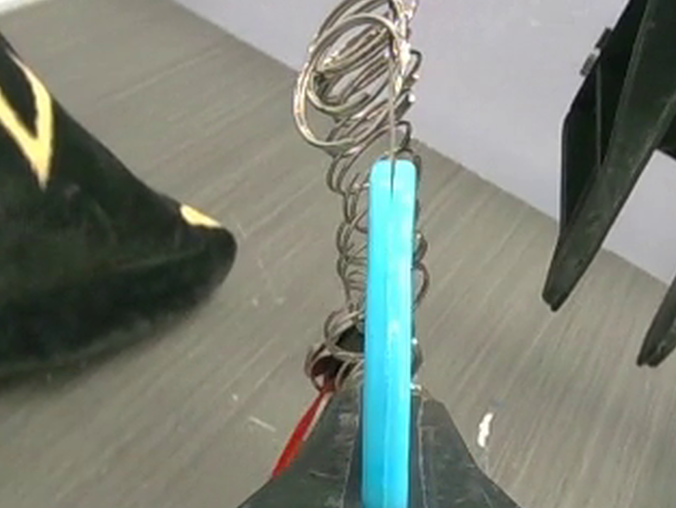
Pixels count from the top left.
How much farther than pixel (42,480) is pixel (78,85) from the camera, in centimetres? 28.6 centimeters, approximately.
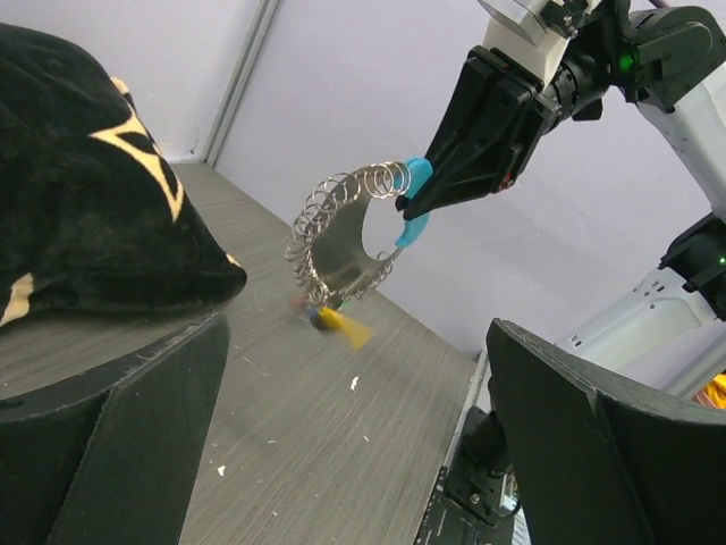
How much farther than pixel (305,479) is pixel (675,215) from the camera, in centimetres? 27.0 centimeters, approximately.
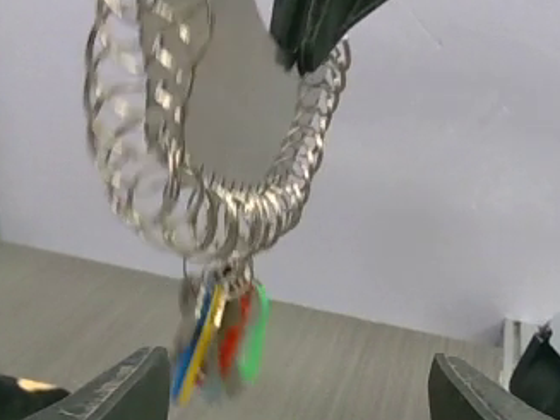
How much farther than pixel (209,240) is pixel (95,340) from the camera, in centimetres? 52.6 centimeters, approximately.
